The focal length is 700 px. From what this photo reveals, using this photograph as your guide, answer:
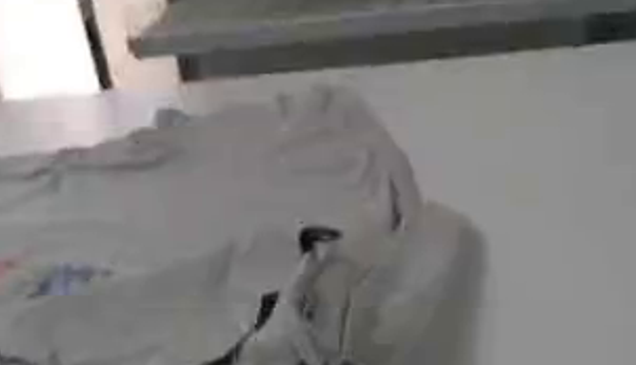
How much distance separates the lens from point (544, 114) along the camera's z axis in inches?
20.66

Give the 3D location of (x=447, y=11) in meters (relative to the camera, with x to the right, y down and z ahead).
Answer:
(0.214, -0.279, 1.180)

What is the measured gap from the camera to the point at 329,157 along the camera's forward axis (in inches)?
17.68

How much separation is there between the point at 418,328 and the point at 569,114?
10.99 inches

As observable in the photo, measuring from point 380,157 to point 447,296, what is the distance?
128mm

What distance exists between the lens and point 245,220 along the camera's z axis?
39.4 centimetres

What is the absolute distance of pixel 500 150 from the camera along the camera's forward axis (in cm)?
47.7

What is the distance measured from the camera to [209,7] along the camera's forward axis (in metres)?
1.404

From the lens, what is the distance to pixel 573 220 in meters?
0.378

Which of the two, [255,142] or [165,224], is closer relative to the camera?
[165,224]

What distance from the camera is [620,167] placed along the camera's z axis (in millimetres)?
431

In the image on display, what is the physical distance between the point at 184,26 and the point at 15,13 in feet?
2.783

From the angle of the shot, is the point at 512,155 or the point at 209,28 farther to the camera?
the point at 209,28

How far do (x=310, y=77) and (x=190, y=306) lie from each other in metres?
0.419

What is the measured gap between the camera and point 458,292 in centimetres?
33.0

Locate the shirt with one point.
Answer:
(53, 287)

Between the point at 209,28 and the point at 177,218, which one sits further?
the point at 209,28

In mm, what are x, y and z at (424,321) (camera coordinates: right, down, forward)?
(47, 62, 309)
